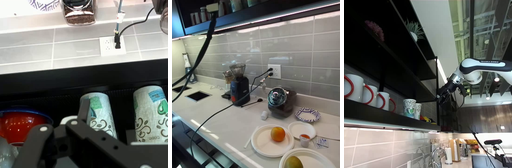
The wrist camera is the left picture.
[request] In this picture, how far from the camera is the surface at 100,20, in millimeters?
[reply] About 895 mm
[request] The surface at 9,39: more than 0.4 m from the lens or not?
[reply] Yes
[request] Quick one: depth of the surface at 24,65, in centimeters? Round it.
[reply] About 82 cm
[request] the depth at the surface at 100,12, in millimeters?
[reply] About 919 mm
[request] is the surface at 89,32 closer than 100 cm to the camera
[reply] Yes
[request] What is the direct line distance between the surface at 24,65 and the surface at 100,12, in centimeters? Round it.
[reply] About 48 cm
